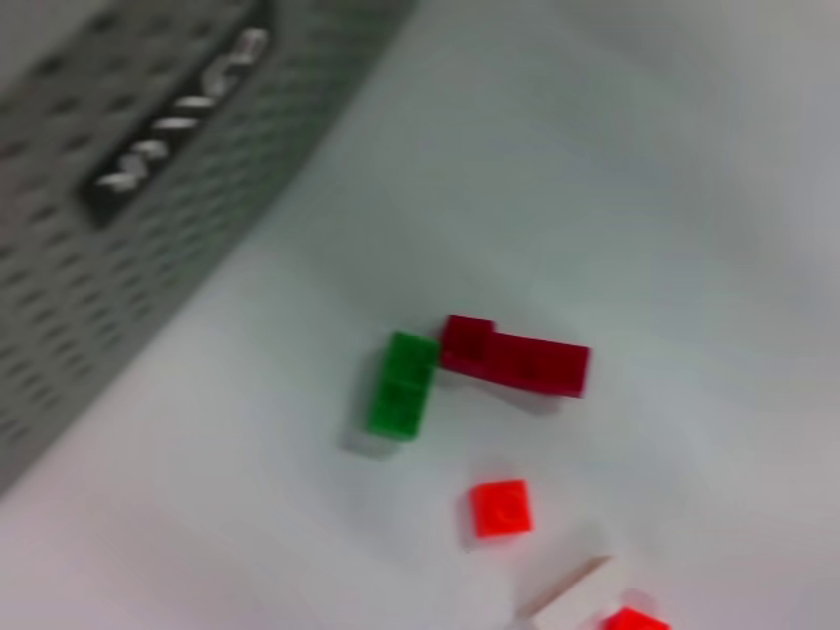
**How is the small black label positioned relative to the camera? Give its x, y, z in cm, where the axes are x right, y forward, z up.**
(-5.5, 15.4, 2.7)

